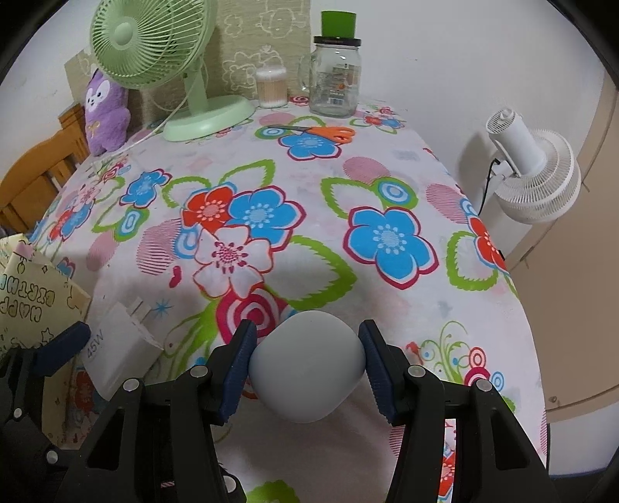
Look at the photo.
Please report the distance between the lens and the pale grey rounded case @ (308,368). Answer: Around 3.8 inches.
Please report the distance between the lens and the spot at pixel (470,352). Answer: Around 5.2 inches.
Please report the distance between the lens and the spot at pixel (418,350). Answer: Around 5.4 inches.
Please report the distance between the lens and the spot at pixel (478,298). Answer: Around 6.2 inches.
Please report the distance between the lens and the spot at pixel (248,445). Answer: Around 4.1 inches.
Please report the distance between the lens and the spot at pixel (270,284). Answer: Around 6.5 inches.
